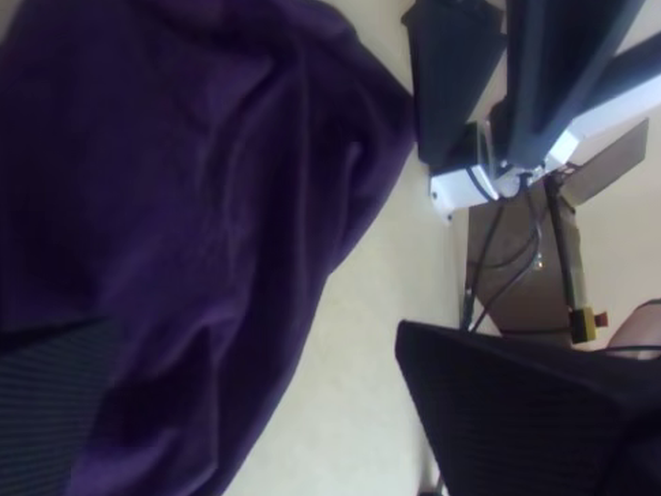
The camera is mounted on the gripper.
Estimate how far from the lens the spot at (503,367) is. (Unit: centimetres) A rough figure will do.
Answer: Roughly 7 cm.
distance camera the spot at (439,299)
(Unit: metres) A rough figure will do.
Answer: Roughly 0.45 m.
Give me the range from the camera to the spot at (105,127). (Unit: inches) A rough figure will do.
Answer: Roughly 6 in.
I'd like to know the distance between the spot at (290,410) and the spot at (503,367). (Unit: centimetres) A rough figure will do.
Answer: Roughly 21 cm.
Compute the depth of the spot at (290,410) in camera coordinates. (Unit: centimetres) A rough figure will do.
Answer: Roughly 26 cm.
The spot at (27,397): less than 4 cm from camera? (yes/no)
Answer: No.
